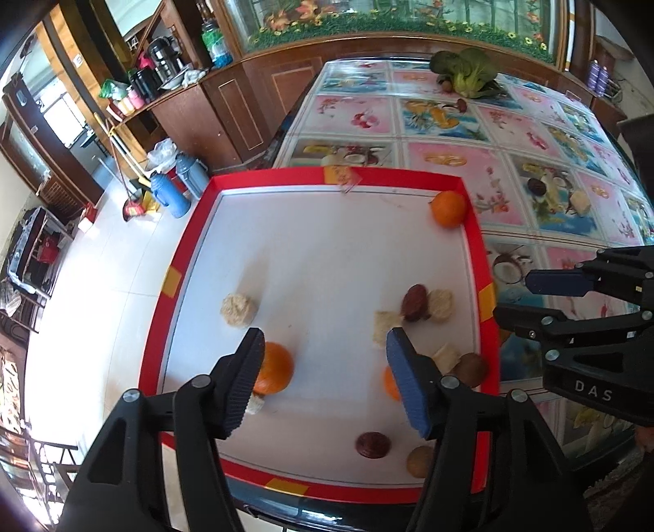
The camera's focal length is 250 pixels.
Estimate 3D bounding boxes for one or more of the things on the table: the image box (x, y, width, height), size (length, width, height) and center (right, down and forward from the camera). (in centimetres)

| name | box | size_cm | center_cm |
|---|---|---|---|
| orange fruit | [430, 191, 37, 38] | [3.4, 2.4, 2.8] | [10.6, -4.6, 20.1] |

